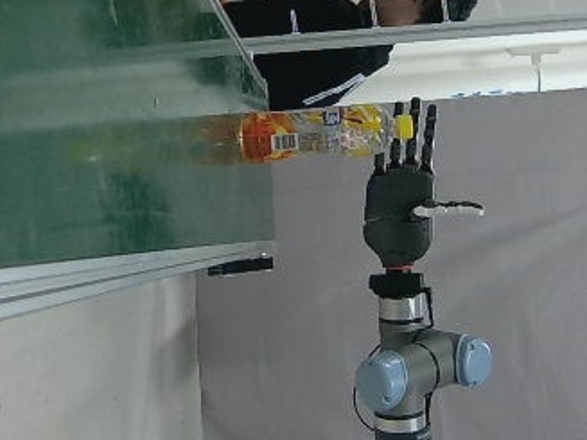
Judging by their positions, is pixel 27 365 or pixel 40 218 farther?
pixel 27 365

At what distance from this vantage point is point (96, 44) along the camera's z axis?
18.49 inches

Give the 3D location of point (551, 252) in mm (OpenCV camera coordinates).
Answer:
(528, 65, 1698)

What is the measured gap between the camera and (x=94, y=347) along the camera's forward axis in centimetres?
107.3

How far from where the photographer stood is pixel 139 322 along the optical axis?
1289mm

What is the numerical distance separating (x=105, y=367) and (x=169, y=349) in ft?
1.245

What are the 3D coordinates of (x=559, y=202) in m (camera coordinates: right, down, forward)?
(0.546, -0.037, 1.699)

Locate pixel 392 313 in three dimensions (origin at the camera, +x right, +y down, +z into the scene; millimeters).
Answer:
(157, 147, 1333)

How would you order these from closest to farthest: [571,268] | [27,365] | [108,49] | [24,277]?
[24,277] → [108,49] → [27,365] → [571,268]

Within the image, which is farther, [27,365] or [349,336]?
[349,336]

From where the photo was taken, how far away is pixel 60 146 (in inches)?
15.74

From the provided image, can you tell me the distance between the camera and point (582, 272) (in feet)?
5.554

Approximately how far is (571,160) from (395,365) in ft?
2.376

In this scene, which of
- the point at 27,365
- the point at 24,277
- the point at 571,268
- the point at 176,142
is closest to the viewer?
the point at 24,277

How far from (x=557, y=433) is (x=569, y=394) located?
82 millimetres

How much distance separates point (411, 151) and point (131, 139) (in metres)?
0.882

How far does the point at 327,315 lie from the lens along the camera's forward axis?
172.9 centimetres

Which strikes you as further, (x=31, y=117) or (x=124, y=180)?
(x=124, y=180)

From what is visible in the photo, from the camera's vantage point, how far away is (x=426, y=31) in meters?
1.733

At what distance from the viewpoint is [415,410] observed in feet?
4.010

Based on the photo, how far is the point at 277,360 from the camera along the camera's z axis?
5.703 ft

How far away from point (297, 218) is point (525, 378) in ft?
1.847

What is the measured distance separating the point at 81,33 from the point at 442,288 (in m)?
1.367
